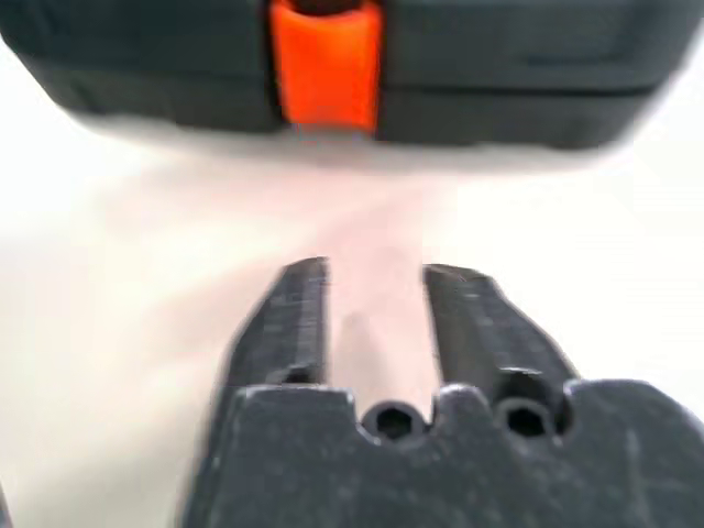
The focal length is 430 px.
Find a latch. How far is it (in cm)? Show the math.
Location: (323, 62)
Edge pixels: (275, 67), (378, 67)
Size in pixels = 378 − 275 = 103 px
Physical size ≈ 3.1 cm
Depth = focal length × physical size / size in pixels = 430 × 3.1 / 103 = 12.9 cm
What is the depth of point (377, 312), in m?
0.119
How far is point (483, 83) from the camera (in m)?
0.127
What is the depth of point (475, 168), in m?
0.155
